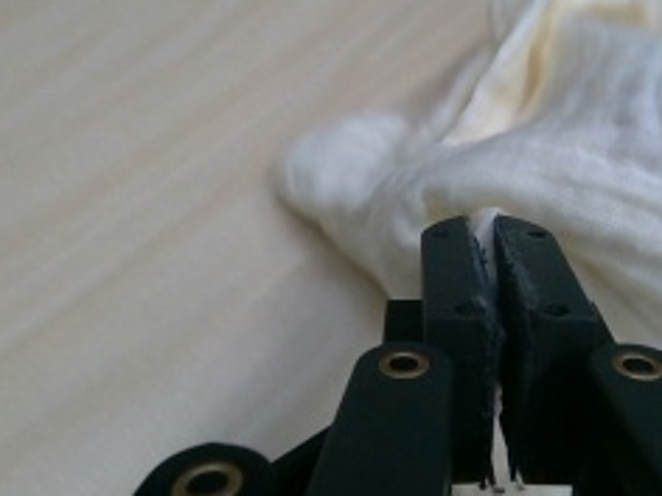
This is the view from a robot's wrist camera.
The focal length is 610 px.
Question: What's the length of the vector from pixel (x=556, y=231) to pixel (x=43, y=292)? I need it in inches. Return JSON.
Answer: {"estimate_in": 5.4}

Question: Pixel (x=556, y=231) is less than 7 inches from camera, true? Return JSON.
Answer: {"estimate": true}

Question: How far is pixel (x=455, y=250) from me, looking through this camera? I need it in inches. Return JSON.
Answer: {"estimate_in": 3.8}

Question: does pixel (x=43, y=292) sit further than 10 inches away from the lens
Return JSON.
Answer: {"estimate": false}

